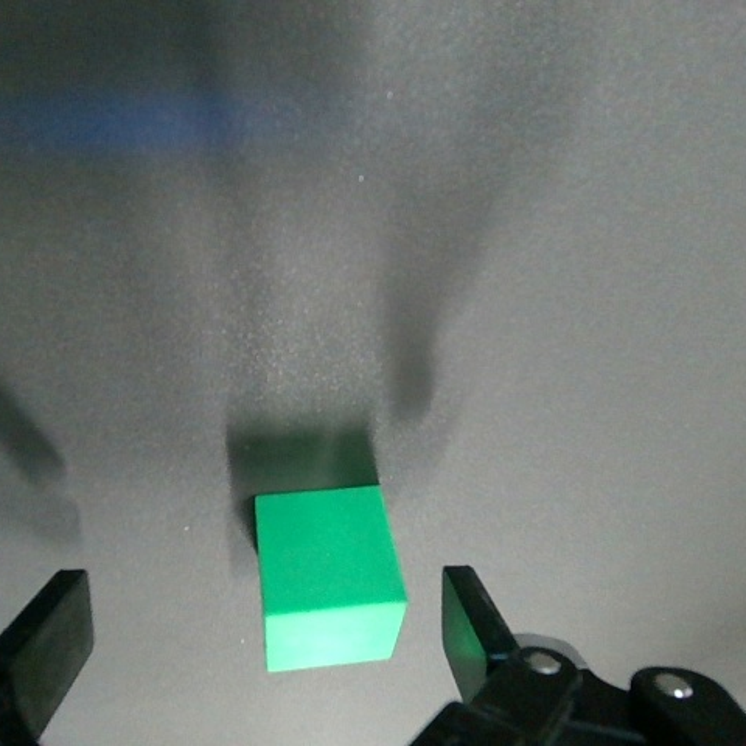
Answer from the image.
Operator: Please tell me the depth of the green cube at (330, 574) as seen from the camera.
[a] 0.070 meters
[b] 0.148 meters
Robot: [b]
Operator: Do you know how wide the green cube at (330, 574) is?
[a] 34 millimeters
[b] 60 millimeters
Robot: [a]
